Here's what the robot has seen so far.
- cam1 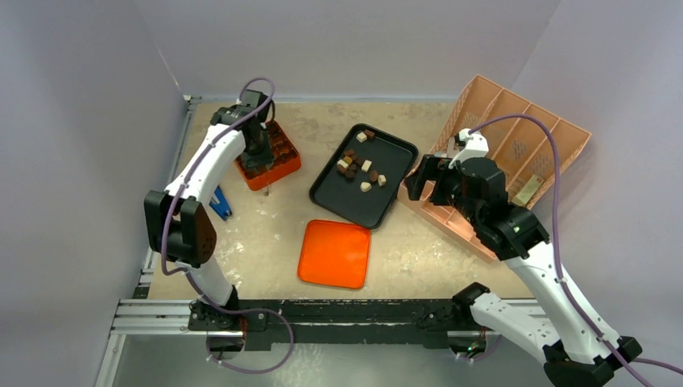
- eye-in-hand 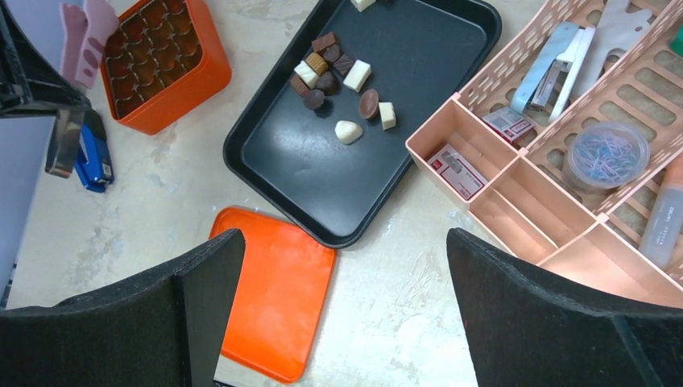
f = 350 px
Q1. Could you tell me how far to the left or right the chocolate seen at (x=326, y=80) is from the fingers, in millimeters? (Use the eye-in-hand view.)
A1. left by 27

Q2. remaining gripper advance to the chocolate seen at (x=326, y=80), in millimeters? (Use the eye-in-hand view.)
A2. 328

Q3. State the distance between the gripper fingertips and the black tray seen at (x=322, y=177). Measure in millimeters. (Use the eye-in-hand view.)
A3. 313

